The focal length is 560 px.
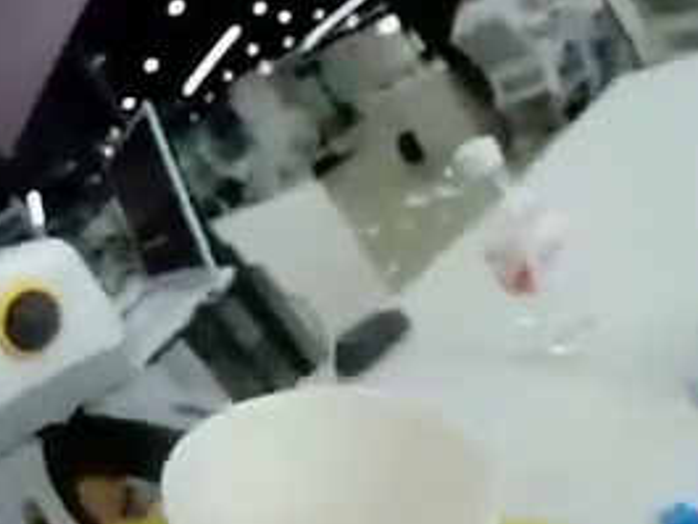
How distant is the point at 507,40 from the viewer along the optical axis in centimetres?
270.7

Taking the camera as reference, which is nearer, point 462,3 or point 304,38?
point 462,3

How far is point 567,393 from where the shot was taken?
1.206 ft

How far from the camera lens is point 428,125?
471.8 centimetres

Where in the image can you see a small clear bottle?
[517,240]

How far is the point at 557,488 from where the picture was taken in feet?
0.974

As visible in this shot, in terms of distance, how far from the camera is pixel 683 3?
182.8cm

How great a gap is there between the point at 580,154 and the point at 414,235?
2885 millimetres

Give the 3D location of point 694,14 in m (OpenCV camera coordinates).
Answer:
(1.418, -1.023, 1.812)

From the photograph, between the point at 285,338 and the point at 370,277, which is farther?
the point at 370,277

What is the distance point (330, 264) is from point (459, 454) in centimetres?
204.4

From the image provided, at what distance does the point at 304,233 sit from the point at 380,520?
2054mm

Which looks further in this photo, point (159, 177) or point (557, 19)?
point (557, 19)

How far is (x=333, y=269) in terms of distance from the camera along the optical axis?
2156 millimetres

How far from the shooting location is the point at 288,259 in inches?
82.88

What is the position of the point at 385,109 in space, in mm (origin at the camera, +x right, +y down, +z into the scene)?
(348, -1424, 5073)

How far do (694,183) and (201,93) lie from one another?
5.131m

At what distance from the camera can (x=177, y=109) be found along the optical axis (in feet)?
16.486
